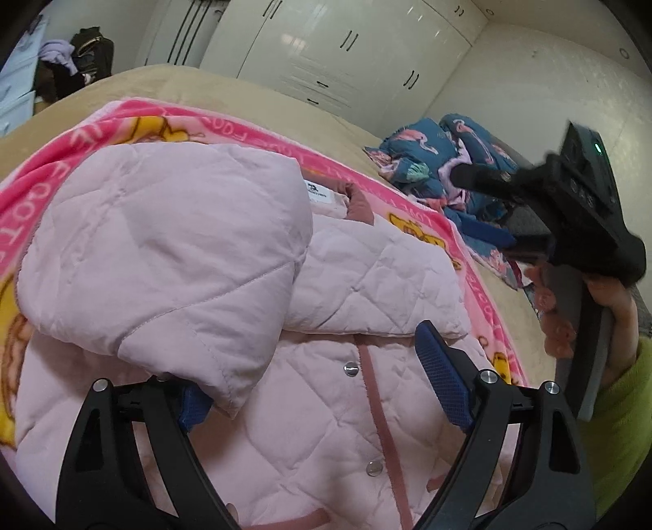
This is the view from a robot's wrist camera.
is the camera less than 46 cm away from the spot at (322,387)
Yes

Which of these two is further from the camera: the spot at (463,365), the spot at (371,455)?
spot at (371,455)

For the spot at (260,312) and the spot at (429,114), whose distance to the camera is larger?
spot at (429,114)

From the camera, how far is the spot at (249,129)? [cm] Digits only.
52.8

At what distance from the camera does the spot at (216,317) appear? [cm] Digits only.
9.1

